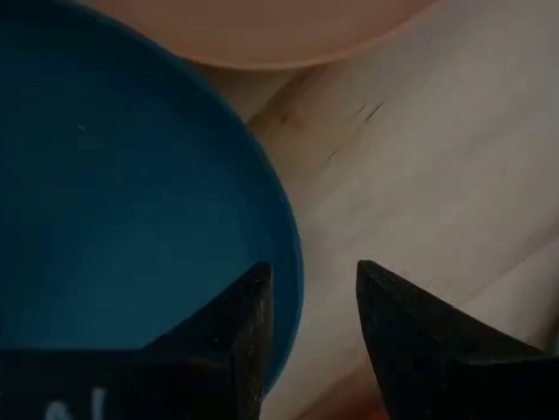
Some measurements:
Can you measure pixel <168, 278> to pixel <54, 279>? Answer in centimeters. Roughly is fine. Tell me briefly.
It comes to 5 cm.
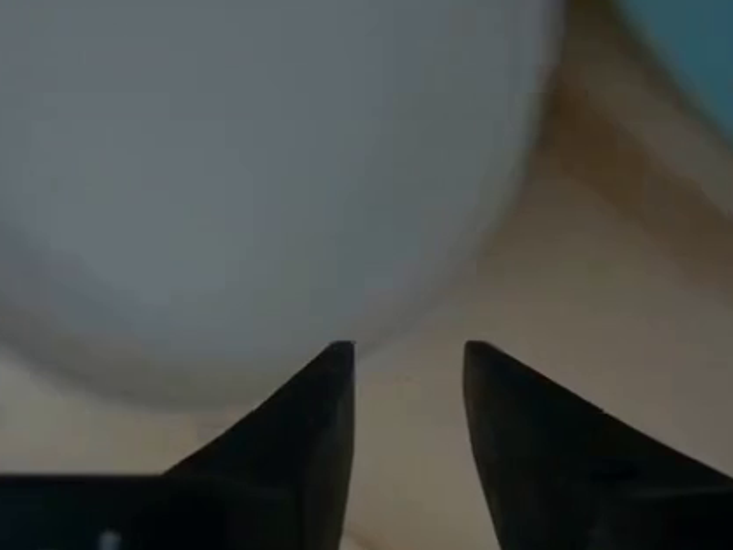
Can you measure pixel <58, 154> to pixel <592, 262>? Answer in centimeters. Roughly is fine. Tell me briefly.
It comes to 14 cm.
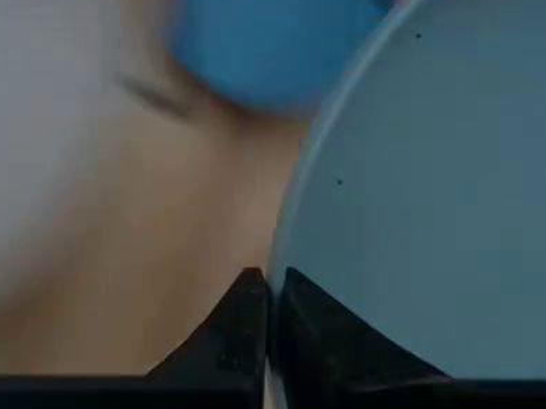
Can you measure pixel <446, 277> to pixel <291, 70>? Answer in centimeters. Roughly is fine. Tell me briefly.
It comes to 26 cm.
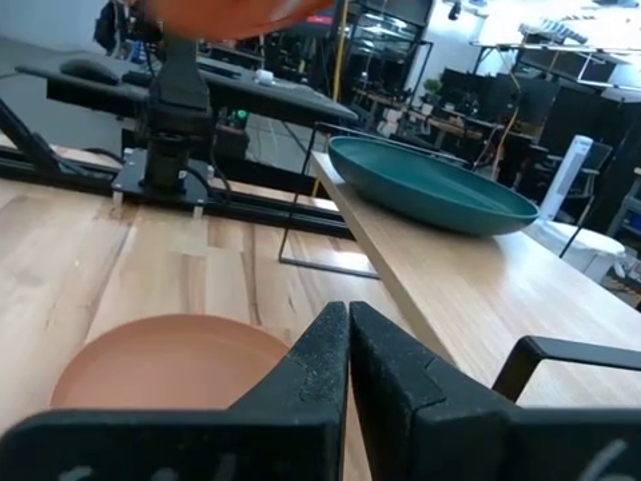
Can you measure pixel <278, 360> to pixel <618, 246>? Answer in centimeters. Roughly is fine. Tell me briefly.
It comes to 271 cm.
